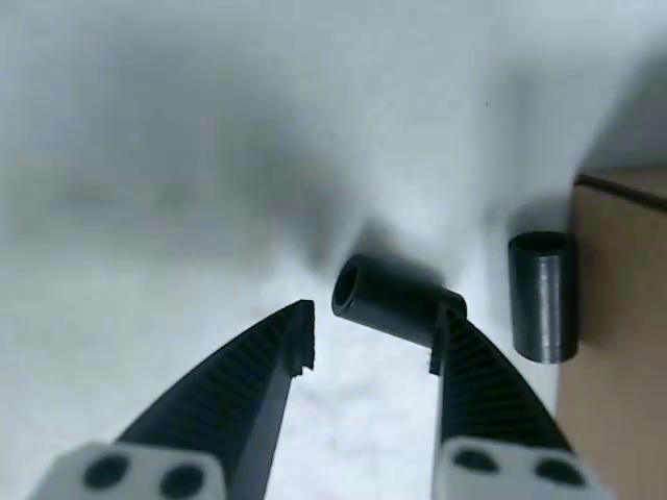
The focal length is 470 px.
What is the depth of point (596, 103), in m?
0.135
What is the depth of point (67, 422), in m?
0.157
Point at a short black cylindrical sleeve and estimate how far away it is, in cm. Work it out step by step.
Pixel: (395, 300)
Endpoints: (388, 333), (409, 276)
Span in the image = √((409 - 388)² + (333 - 276)²) = 61 px
Physical span ≈ 1.9 cm
Distance from the camera = focal length · physical span / span in the image = 470 · 1.9 / 61 = 14.6 cm
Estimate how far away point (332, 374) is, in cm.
16.0
